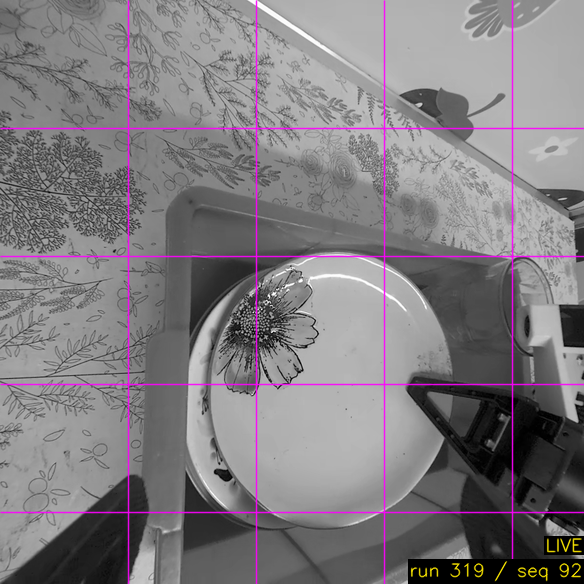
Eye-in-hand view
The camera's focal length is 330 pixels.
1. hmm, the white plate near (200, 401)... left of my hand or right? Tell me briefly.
Going by the photo, left.
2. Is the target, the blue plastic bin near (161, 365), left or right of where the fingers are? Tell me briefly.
Left, no doubt.
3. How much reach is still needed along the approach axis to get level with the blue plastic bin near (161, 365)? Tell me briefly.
About 0.078 m, forward only.
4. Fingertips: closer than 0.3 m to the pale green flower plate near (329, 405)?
Yes
